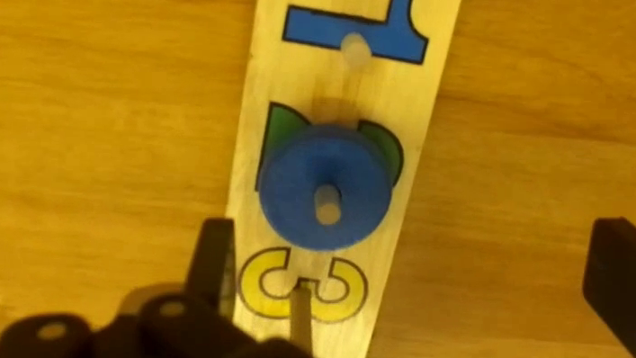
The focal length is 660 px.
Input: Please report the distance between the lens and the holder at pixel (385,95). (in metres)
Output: 0.191
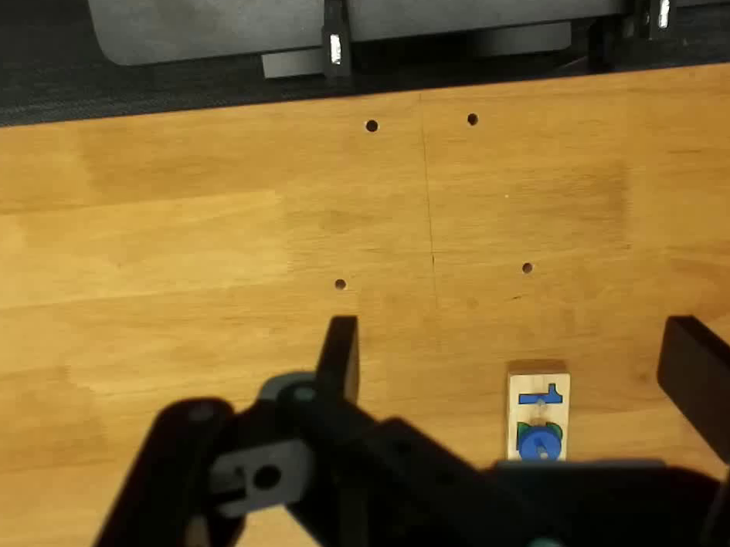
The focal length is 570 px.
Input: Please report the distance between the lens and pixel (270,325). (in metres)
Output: 0.495
